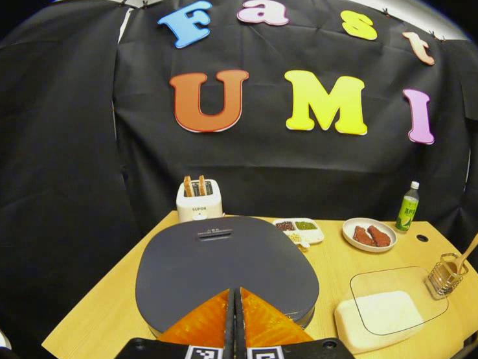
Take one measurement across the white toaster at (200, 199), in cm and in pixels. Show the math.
True span ~ 12.2 cm
Edges: (176, 202), (220, 197)
Span in pixels = sqrt((220 - 176)**2 + (202 - 197)**2) = 44 px
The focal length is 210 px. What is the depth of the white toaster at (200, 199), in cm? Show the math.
Distance from the camera = focal length * true span / span in pixels = 210 * 12.2 / 44 = 58.2 cm
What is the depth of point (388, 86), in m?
0.561
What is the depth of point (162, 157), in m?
0.797
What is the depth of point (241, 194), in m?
0.823
